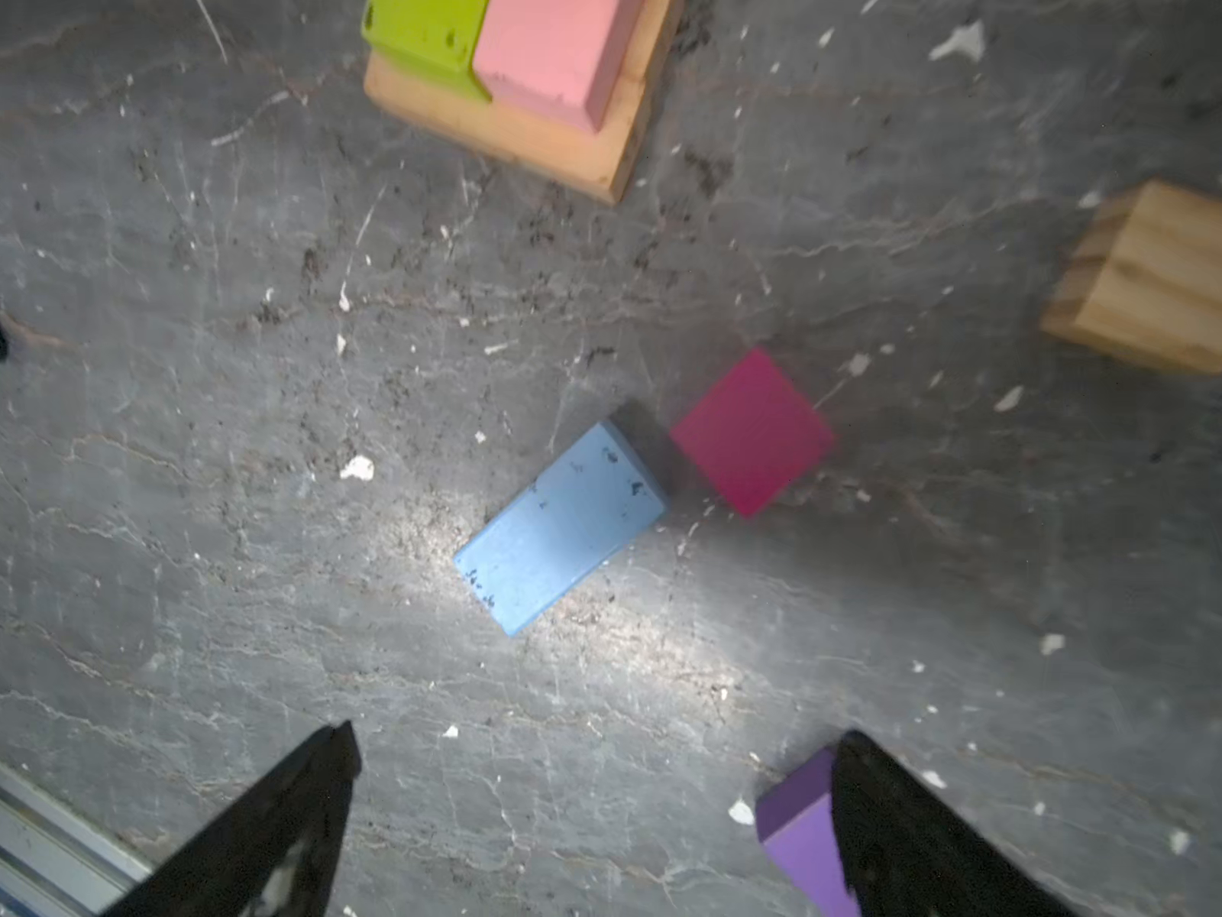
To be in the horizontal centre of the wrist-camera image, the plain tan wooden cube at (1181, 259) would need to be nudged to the left.
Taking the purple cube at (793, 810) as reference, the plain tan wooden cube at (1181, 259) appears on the right side in the photo.
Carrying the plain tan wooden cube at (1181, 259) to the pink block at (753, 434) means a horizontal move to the left in the frame.
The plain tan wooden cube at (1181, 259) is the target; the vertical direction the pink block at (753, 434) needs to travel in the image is up.
